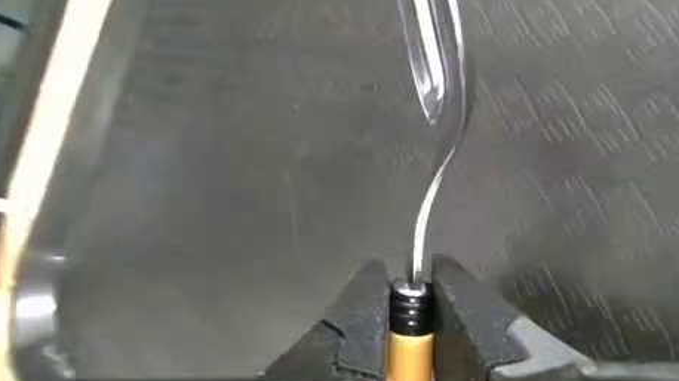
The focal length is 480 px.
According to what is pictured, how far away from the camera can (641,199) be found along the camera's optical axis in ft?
0.34

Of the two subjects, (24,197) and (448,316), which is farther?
(24,197)

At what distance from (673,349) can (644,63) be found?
2.50 inches

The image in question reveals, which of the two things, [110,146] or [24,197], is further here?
[24,197]

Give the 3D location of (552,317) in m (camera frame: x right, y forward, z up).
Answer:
(0.050, 0.110, -0.030)

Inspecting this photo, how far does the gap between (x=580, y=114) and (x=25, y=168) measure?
0.49m

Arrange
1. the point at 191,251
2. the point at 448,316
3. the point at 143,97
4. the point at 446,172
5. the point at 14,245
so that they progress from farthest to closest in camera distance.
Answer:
the point at 14,245
the point at 143,97
the point at 191,251
the point at 446,172
the point at 448,316

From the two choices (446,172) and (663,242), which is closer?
(663,242)

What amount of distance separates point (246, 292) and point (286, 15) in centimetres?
12.1

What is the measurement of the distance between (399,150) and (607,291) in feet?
0.24

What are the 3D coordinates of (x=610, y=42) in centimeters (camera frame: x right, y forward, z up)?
(6.6, 11.5, 3.6)

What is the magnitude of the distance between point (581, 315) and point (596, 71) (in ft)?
0.19

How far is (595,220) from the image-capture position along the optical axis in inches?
4.28

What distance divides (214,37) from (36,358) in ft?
0.71

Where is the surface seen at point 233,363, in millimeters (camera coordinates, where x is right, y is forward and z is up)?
(-40, 185, -66)

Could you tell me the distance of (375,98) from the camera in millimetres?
166

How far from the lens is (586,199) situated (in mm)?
111

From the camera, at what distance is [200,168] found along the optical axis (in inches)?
9.26

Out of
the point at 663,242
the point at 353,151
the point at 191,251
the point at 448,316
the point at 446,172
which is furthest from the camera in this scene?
the point at 191,251

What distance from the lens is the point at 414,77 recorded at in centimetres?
15.6

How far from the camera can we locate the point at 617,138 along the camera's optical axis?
4.29 inches

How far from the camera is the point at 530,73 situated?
128 millimetres

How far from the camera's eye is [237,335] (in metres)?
0.19
